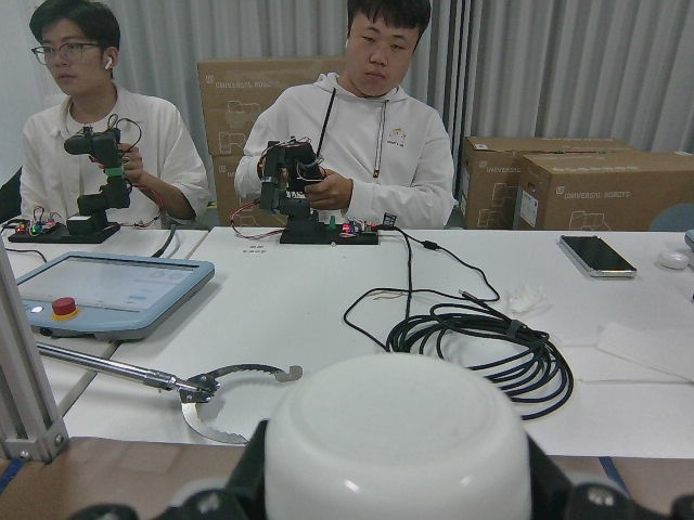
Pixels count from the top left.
Q1. How much distance separates the camera from the spot at x=471, y=183?
[1] 2.0 metres [2] 1.4 metres [3] 2.9 metres
A1. [3]

Q2. Can you tell how far the spot at x=251, y=245 is from the camera?
[1] 0.6 metres [2] 1.0 metres [3] 1.6 metres
A2. [2]

Q3. Is the spot at x=645, y=285 at a shallower depth than the spot at x=292, y=60?
[1] No [2] Yes
A3. [2]

Q4. How far do you reckon the spot at x=251, y=245 is from the spot at x=49, y=320?
[1] 0.4 metres [2] 0.7 metres
A4. [1]

Q5. Would the spot at x=176, y=141 be more than 3 metres from the camera in this shot?
[1] Yes [2] No
A5. [2]

Q6. distance camera the spot at x=49, y=320
[1] 0.4 metres [2] 0.7 metres
A6. [2]

